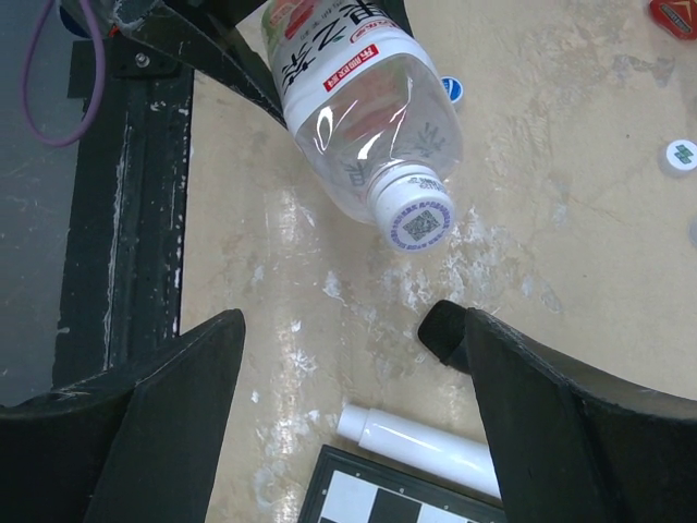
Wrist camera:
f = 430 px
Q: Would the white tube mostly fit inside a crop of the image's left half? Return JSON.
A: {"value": "no"}
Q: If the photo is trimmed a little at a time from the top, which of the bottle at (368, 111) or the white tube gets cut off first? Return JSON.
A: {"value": "the bottle"}
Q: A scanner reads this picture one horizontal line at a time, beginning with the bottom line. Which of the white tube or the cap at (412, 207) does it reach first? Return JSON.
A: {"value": "the white tube"}
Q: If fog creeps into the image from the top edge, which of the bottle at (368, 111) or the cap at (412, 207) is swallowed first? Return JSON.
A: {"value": "the bottle"}
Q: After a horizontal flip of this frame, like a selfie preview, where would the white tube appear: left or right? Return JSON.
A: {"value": "left"}
